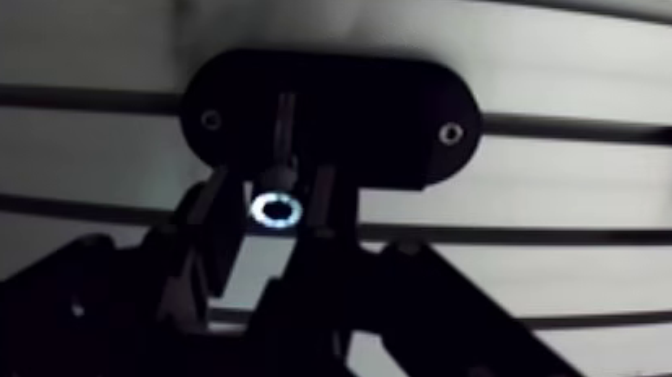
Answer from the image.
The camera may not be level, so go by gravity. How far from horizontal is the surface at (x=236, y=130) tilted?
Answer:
7 deg
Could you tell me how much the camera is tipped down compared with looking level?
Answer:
58 deg
